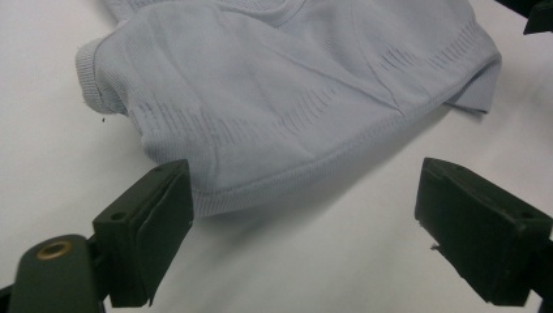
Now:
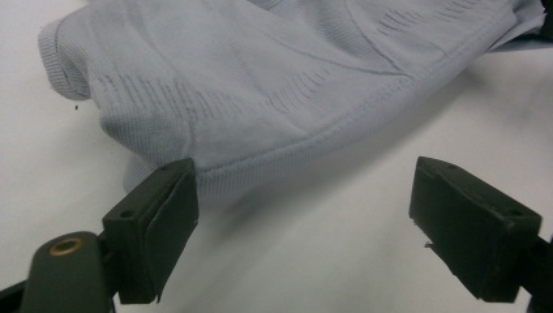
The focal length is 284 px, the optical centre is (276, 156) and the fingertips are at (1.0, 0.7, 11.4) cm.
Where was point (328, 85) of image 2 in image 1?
[334, 106]
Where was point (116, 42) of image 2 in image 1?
[149, 67]
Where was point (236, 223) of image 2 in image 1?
[243, 236]
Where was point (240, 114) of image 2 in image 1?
[257, 139]
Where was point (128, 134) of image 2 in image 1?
[165, 158]
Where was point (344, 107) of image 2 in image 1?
[348, 133]
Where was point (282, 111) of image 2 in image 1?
[293, 132]
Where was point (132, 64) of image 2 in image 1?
[166, 93]
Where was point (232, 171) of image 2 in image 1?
[250, 190]
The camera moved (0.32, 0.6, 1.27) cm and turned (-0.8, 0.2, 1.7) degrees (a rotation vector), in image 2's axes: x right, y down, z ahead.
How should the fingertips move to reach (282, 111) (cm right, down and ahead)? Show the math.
In image 1: (293, 132)
Lens distortion: small
With the camera's turn undone = (293, 132) rotated by (0.8, -0.2, -1.7) degrees = (291, 128)
Shift in y = 128 - 111 = 17 px
Pixels from centre = 128 - 156 = -28 px
Depth = (focal length * move down - pixels from centre * move ahead) / shift = (284 * 0.6 - (-28) * 1.27) / 17 = (170.4 - (-35.56)) / 17 = 205.96 / 17 = 12.1 cm
Right of the camera = (x - centre x) * depth / focal length = (282 - 276) * 12.1 / 284 = 0.3 cm
Down from the camera = (y - centre y) * depth / focal length = (111 - 156) * 12.1 / 284 = -1.9 cm
From the fingertips = (right, down, depth) - fingertips = (0.3, -1.9, 12.1) - (1.0, 0.7, 11.4) = (-0.7, -2.6, 0.7) cm
If I closed now, would that point be between the fingertips? no
